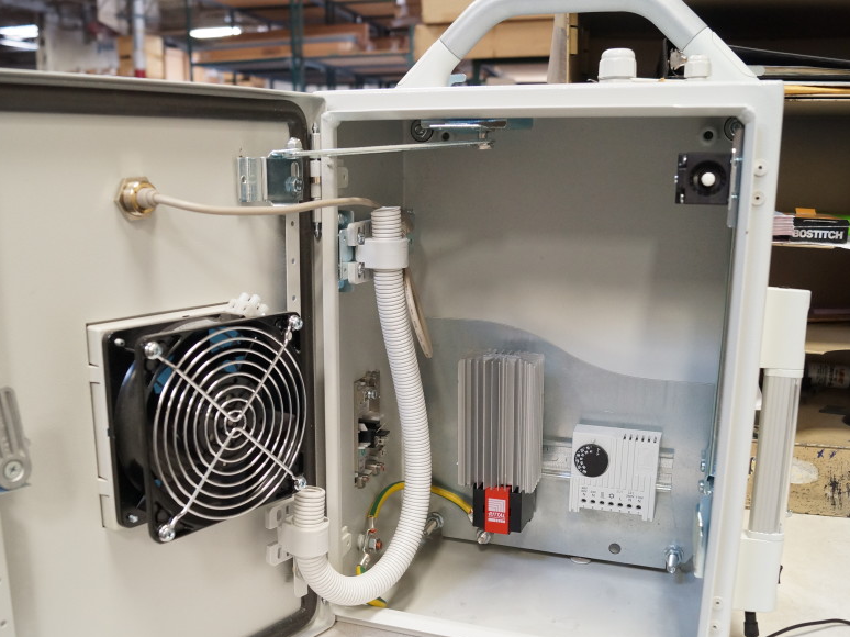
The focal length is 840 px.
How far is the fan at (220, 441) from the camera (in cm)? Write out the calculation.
Endpoints: (197, 317), (196, 531)
Physical size ≈ 13.0 cm
Size in pixels = sqrt((197 - 196)^2 + (531 - 317)^2) = 214 px
Distance from the camera = focal length * physical size / size in pixels = 840 * 13.0 / 214 = 51.0 cm
